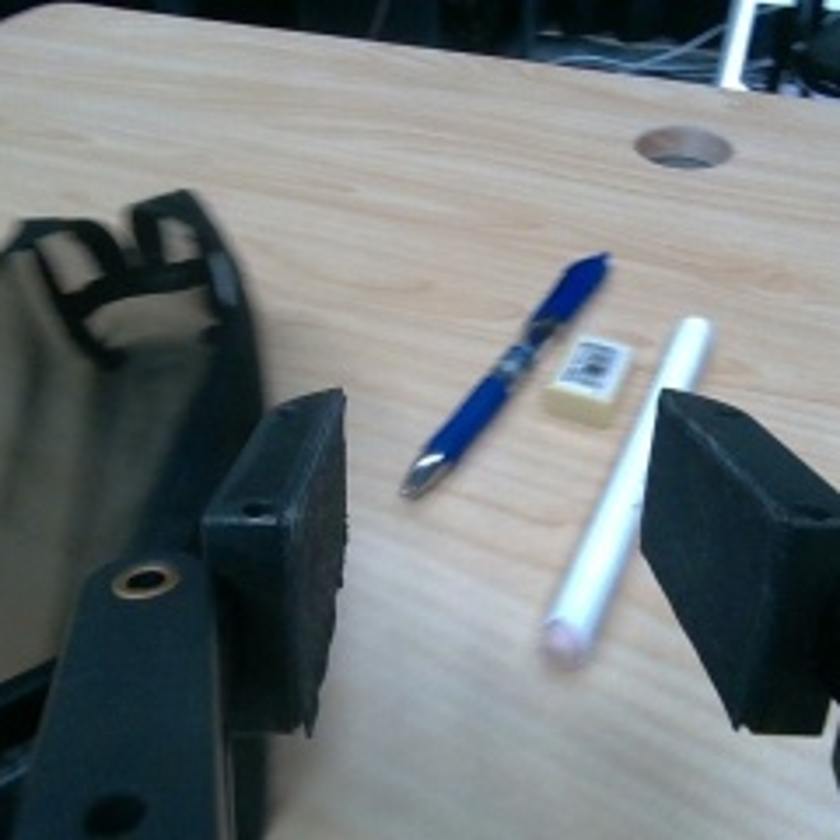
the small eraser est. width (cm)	1.8
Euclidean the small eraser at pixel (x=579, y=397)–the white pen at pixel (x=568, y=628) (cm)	8.6
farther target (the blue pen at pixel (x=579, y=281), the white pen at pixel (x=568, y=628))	blue pen
